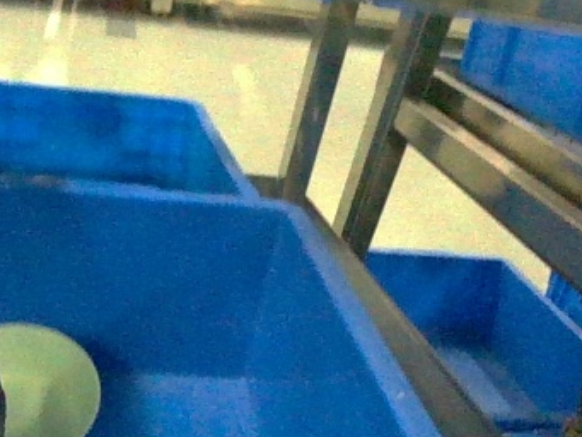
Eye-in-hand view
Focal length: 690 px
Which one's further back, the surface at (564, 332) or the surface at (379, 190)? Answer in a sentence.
In terms of distance to the camera, between the surface at (564, 332) and the surface at (379, 190) the larger belongs to the surface at (564, 332).
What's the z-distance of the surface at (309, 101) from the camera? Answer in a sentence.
The camera depth at the surface at (309, 101) is 94.7 cm.
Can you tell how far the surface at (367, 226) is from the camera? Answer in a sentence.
The image puts the surface at (367, 226) at a depth of 103.4 cm.
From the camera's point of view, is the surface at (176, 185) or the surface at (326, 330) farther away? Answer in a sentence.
Of the surface at (326, 330) and the surface at (176, 185), the camera is farther from the surface at (176, 185).
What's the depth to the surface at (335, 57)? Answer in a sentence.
From the viewpoint of this photo, the surface at (335, 57) is 92.5 cm away.
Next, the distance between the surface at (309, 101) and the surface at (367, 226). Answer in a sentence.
Between the surface at (309, 101) and the surface at (367, 226), the distance is 21.3 cm.
